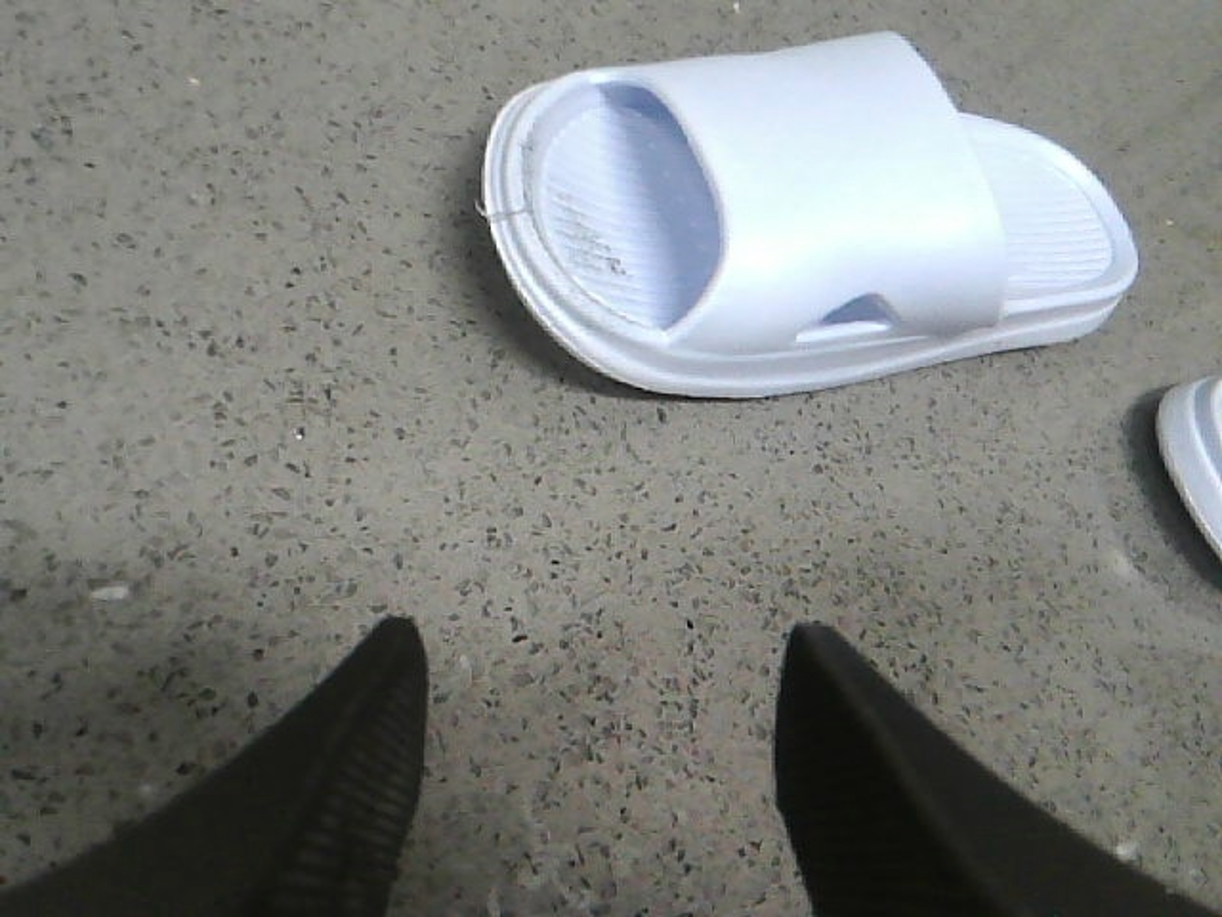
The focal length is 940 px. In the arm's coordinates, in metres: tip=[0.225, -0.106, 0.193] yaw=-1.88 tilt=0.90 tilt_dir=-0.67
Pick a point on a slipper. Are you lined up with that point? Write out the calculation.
Slipper: at (783, 220)
Spot straight below the gripper: (425, 760)
Error right in the image ≈ 0.056 m
Error up in the image ≈ 0.116 m
Image right, in the arm's axes = (cos(yaw), sin(yaw)) = (cos(-1.88), sin(-1.88)) = (-0.304, -0.953)
Image up, in the arm's axes = (-sin(yaw), cos(yaw)) = (0.953, -0.304)
Move = error right · image right + error up · image up = 0.056 · (-0.304, -0.953) + 0.116 · (0.953, -0.304) = (0.094, -0.089) m
New position = tip + move = (0.225, -0.106) + (0.094, -0.089) = (0.319, -0.195) m
Length of the move = √(0.094² + (-0.089)²) = 0.129 m
Lined up (within 0.02 m)? 0.129 ≥ 0.02, so no
